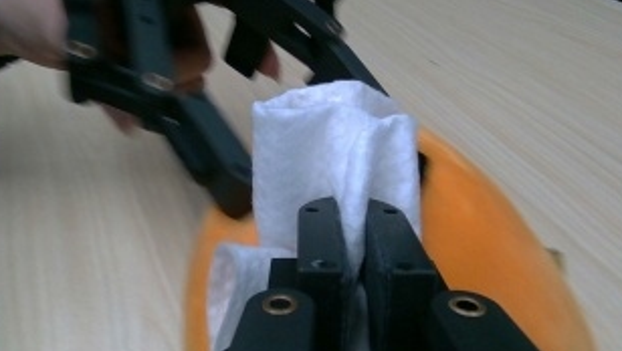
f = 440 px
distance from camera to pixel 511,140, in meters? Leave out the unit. 0.304
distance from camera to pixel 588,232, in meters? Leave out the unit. 0.242
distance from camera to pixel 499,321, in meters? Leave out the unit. 0.062
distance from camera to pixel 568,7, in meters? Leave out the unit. 0.470
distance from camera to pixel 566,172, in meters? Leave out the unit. 0.280
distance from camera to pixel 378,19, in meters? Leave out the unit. 0.448
